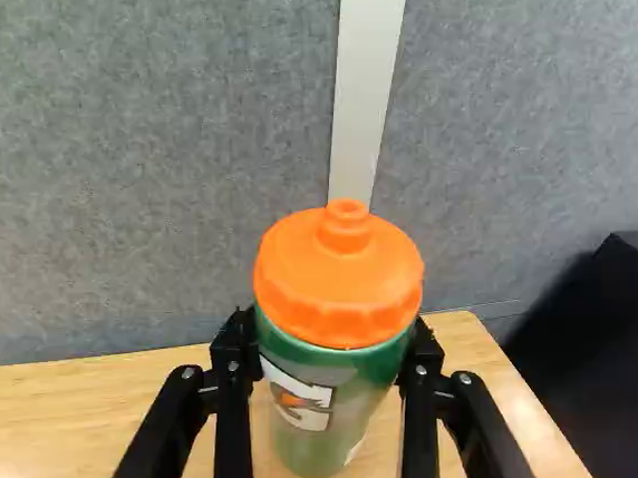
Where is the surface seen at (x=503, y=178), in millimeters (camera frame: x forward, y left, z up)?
(268, -187, 61)

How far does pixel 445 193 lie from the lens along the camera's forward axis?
267 millimetres

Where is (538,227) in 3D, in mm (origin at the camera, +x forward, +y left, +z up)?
(319, -270, 14)

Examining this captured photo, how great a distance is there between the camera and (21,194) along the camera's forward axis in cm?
19.9

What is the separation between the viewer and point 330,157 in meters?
0.225

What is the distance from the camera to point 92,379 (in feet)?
0.831

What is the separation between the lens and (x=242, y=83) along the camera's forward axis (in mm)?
185

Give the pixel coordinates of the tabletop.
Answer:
(94, 423)

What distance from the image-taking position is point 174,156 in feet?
0.668

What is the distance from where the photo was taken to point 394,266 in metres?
0.094

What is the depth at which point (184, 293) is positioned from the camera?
282 mm

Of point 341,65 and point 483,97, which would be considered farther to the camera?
point 483,97

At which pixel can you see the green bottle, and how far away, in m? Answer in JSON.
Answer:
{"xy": [327, 423], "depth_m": 0.121}

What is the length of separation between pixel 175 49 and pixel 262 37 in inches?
2.10

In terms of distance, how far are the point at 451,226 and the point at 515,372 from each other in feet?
0.575

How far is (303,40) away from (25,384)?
1.283 feet

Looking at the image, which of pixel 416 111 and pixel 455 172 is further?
pixel 455 172

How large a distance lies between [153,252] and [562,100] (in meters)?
0.390

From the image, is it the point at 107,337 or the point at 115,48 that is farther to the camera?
the point at 107,337
